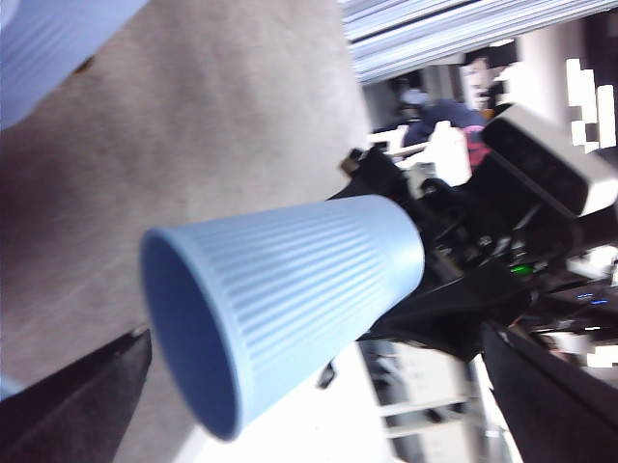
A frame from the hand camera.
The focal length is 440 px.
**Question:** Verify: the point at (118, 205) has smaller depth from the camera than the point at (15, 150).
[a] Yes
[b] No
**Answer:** b

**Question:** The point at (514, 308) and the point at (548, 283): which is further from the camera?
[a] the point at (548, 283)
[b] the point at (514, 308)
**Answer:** a

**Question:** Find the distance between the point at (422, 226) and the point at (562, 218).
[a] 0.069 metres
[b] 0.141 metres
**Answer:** a

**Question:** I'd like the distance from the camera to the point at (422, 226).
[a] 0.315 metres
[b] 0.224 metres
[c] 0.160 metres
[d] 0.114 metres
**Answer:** b

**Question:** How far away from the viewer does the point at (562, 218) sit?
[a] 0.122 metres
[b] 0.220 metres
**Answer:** b

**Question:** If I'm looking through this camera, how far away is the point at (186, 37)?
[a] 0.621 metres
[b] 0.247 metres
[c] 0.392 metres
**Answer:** c

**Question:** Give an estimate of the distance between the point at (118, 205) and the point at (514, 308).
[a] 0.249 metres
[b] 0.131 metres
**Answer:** a

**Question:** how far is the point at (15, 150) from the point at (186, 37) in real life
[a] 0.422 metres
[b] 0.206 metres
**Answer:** b

